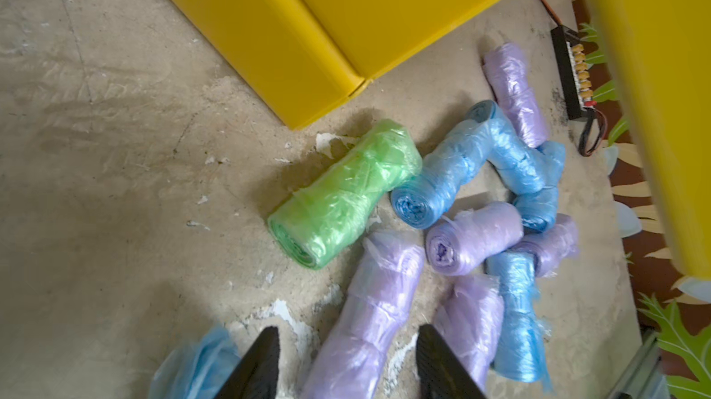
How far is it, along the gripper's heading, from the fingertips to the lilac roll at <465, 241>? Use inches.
About 5 in along the axis.

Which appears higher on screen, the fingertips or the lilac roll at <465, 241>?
The lilac roll at <465, 241> is higher in the picture.

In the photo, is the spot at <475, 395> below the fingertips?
Yes.

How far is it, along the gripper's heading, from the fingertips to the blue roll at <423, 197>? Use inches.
About 4 in along the axis.

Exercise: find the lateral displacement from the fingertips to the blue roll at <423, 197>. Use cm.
Maybe 5 cm right.

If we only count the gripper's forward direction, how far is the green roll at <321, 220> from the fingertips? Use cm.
Approx. 7 cm.

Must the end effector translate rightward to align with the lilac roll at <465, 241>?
yes

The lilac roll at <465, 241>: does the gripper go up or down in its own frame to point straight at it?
It's down.

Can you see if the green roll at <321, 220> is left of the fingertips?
yes

